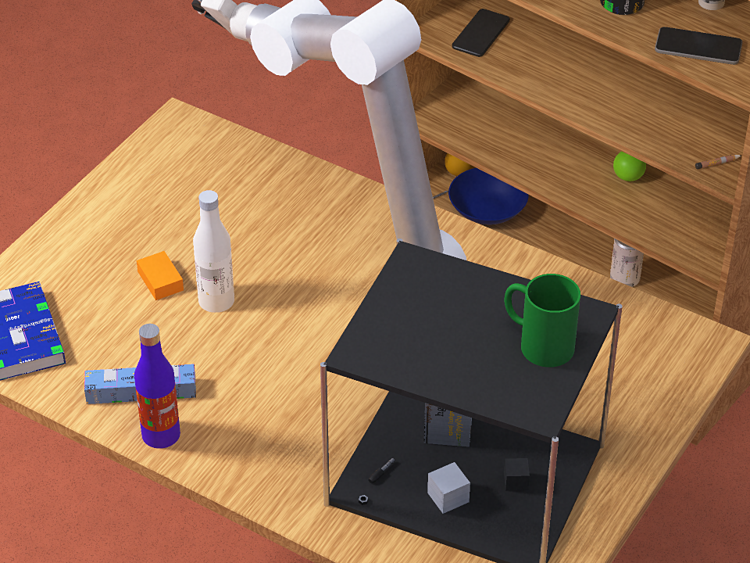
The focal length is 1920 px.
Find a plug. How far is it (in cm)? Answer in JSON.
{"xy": [380, 471], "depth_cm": 290.6}
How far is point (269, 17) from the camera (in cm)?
300.7
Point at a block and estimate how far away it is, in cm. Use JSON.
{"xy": [159, 275], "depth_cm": 320.0}
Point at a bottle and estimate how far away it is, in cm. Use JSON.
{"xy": [212, 257], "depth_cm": 308.8}
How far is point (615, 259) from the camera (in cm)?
415.3
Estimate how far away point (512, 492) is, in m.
2.893
